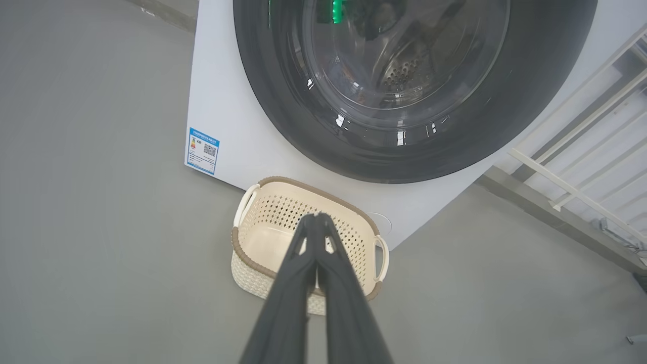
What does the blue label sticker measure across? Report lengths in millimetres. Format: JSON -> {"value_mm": 65}
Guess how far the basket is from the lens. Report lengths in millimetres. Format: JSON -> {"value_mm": 533}
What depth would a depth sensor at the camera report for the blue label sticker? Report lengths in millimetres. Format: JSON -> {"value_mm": 517}
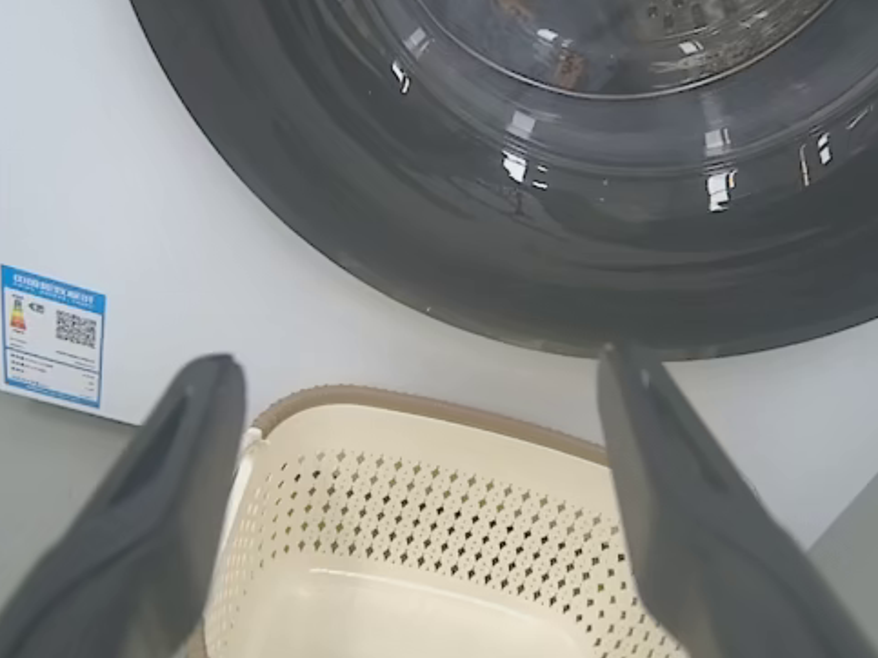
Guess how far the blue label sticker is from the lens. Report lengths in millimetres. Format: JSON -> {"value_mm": 533}
